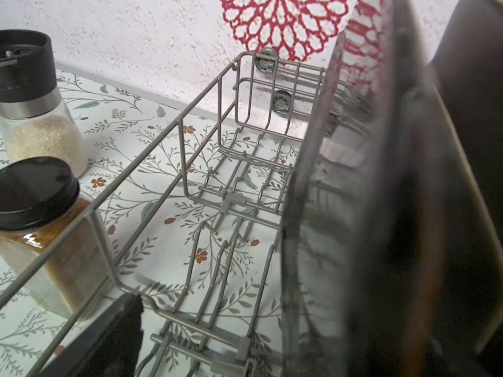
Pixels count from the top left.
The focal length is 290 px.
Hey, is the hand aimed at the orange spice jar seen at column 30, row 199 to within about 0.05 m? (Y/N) N
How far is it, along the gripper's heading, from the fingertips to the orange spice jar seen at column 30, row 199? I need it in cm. 6.1
